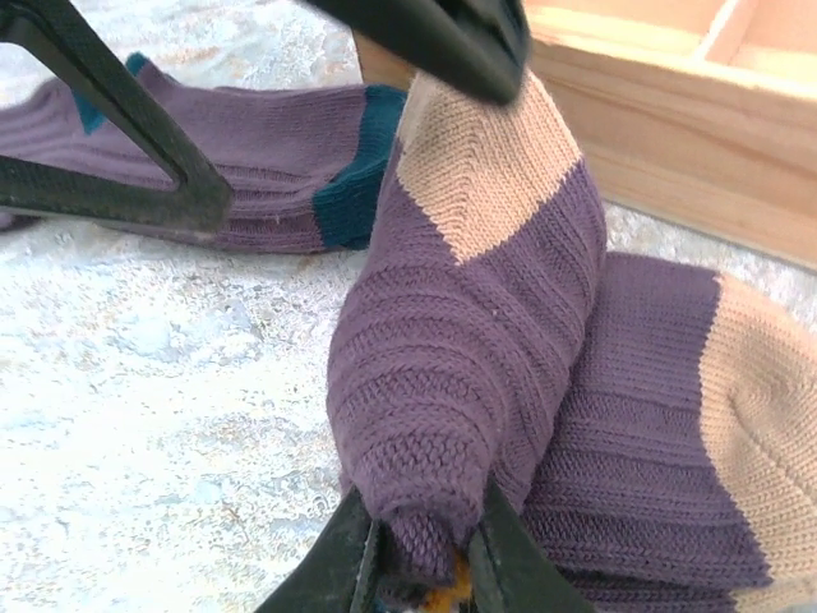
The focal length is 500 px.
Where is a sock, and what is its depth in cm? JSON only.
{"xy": [457, 339], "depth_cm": 8.7}
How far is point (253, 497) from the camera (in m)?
0.126
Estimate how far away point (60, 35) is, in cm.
11.4
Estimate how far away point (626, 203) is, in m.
0.166
